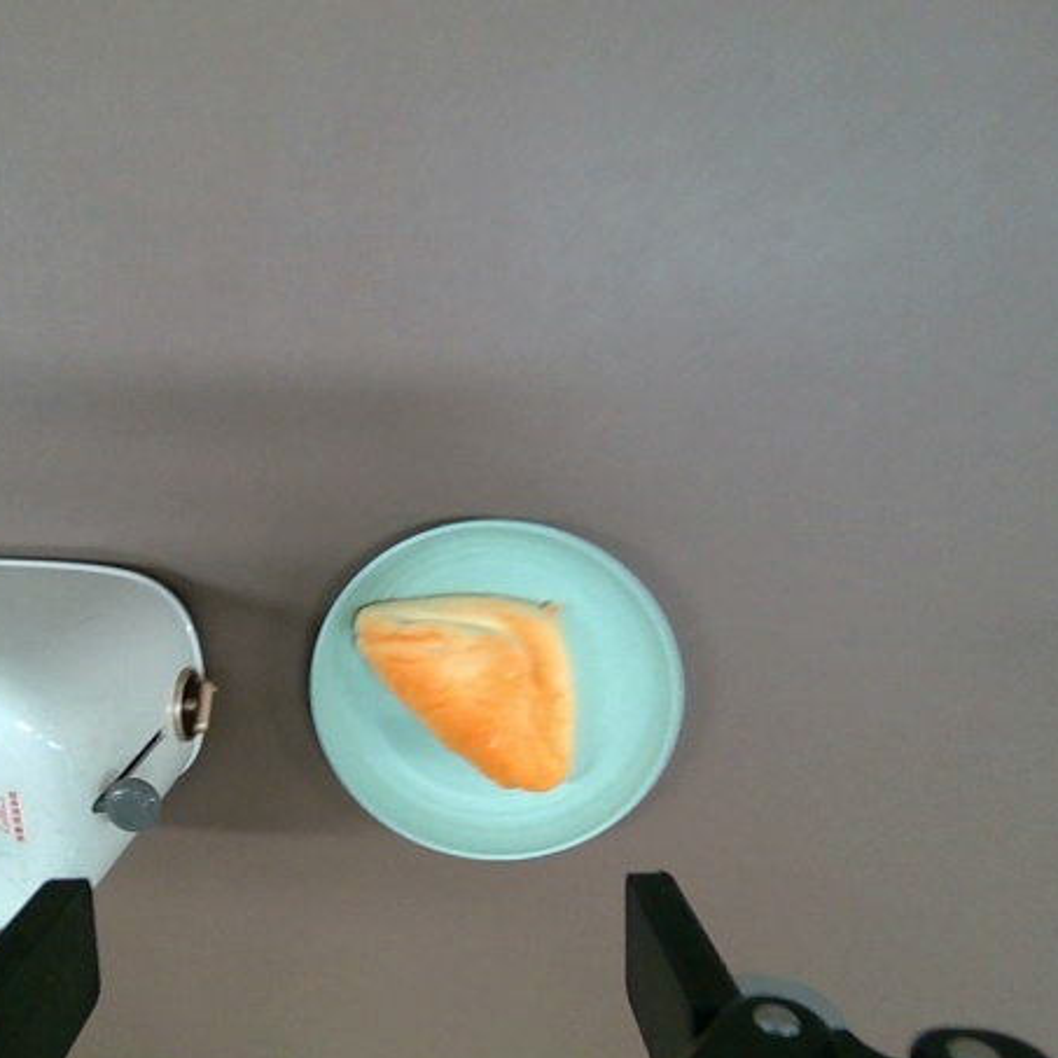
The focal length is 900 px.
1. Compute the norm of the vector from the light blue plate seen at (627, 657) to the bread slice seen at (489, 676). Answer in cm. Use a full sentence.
The light blue plate seen at (627, 657) and the bread slice seen at (489, 676) sit about 8cm from each other.
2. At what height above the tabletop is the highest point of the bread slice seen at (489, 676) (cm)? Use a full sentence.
Measured up from the tabletop, the highest point of the bread slice seen at (489, 676) is at 5cm.
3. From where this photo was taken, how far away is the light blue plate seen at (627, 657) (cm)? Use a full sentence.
From where the picture was taken, the light blue plate seen at (627, 657) is about 49cm away.
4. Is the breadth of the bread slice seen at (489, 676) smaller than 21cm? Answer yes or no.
Yes
